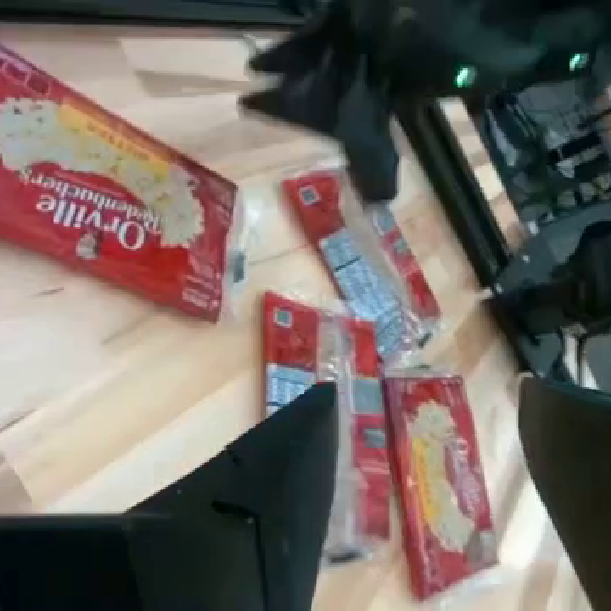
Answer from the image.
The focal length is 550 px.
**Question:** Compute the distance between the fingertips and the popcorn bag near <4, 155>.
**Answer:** 28.8 cm

